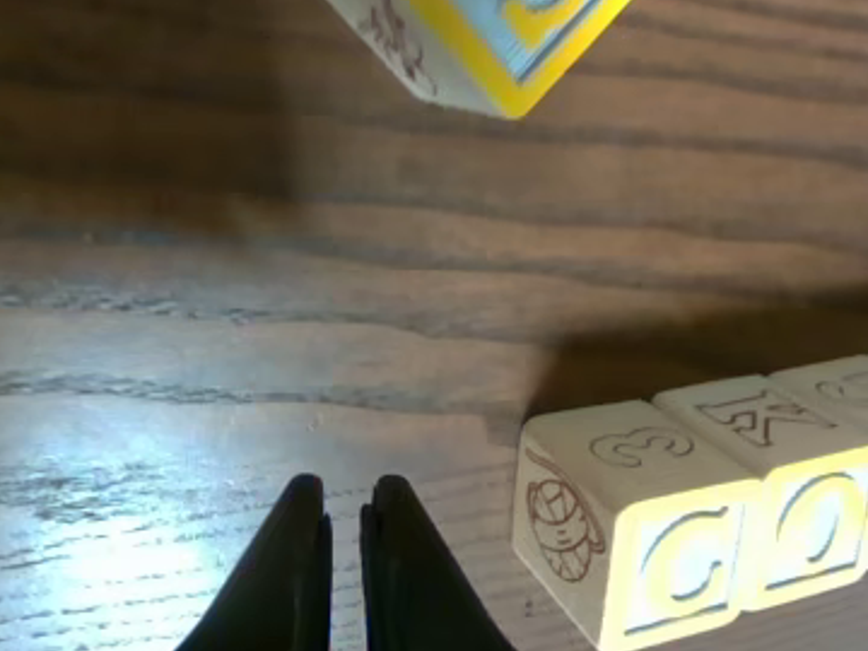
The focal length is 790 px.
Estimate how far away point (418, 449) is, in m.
0.146
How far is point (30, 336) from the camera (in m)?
0.118
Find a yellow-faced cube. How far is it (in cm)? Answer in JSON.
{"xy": [635, 495], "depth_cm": 12.7}
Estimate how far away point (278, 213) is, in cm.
12.5
